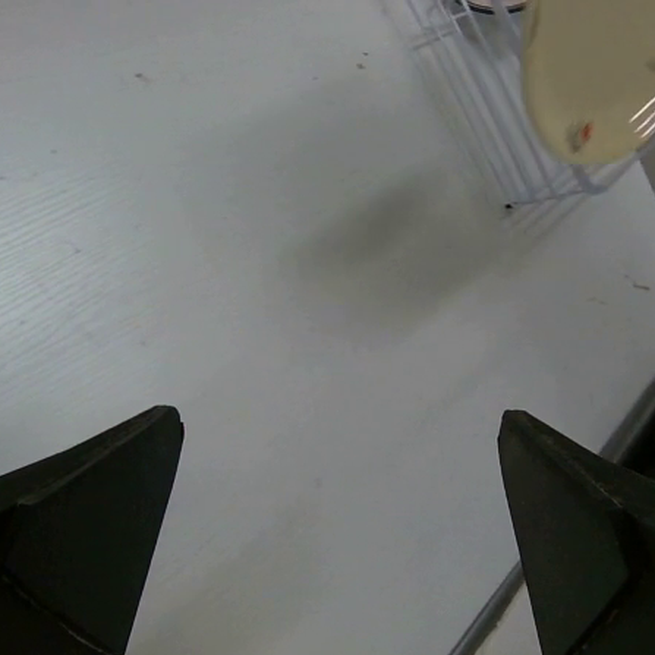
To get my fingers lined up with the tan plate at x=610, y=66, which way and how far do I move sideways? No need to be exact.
Right 14 centimeters
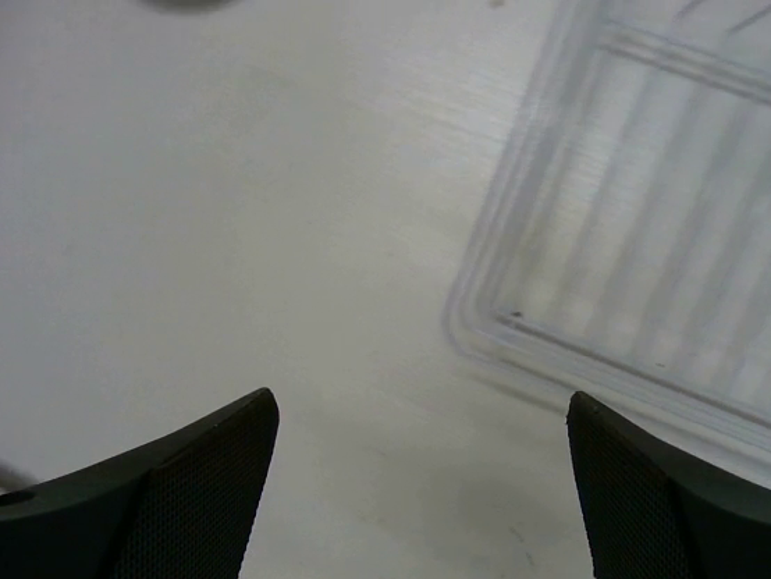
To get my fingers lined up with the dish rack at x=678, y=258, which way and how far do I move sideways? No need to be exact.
Right 16 centimeters
